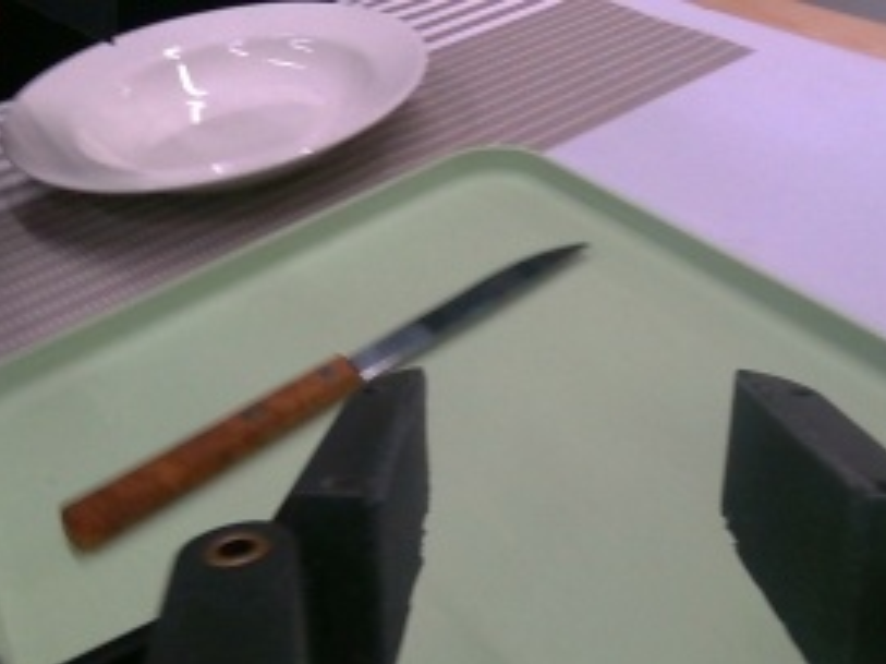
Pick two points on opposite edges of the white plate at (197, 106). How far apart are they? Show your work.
True size ≈ 20.2 cm
Edge pixels: (6, 133), (422, 64)
Apparent size = sqrt((422 - 6)^2 + (133 - 64)^2) = 422 px
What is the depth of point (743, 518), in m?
0.10
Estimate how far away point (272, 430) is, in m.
0.23
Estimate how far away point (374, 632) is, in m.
0.08
